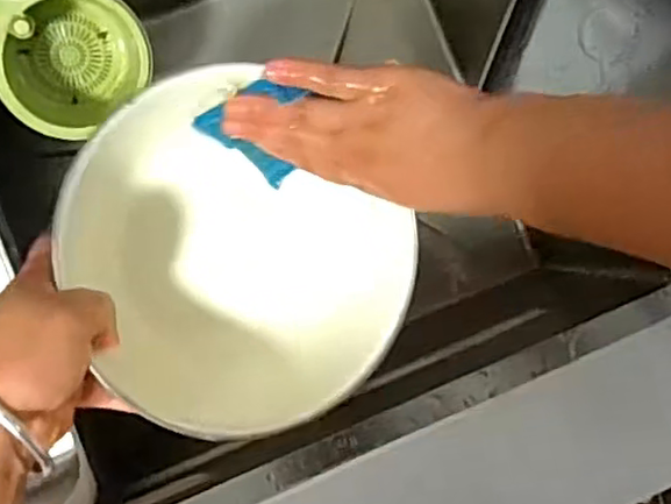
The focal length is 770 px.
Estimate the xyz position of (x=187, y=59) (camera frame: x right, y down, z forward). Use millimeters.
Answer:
(-131, -170, 668)

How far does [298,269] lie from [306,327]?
0.038 m

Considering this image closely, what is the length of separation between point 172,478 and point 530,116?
1.052 feet

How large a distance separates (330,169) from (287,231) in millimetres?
71

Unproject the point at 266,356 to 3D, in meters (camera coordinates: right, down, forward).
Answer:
(-0.043, 0.065, 0.481)

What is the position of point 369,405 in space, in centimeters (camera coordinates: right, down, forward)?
(2.2, 10.2, 52.2)

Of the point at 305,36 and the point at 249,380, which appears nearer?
the point at 249,380

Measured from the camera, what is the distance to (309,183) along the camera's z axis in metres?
0.502

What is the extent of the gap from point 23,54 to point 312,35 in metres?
0.254

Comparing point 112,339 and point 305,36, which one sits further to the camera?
point 305,36

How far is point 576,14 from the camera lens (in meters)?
0.491

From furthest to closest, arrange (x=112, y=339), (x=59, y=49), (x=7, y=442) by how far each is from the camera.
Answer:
(x=59, y=49) > (x=112, y=339) > (x=7, y=442)

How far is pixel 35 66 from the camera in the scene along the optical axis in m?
0.557

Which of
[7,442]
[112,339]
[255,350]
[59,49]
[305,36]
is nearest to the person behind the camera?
[7,442]

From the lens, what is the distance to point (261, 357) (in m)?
0.480

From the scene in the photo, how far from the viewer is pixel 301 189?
502 mm

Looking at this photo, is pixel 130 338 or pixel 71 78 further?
pixel 71 78

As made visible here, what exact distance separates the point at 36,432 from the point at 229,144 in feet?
0.691

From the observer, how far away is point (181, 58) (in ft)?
2.183

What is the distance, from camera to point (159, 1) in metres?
0.634

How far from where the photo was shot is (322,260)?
488 millimetres

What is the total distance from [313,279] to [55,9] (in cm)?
27.9

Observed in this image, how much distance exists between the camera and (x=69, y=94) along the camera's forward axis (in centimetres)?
56.7
